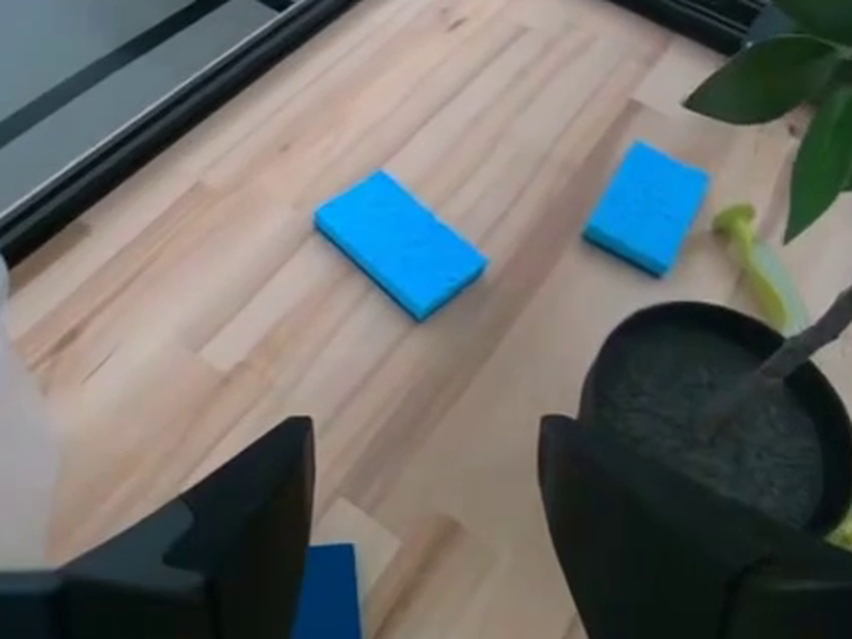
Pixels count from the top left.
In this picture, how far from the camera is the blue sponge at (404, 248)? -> 42.1 cm
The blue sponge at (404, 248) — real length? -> 10.4 cm
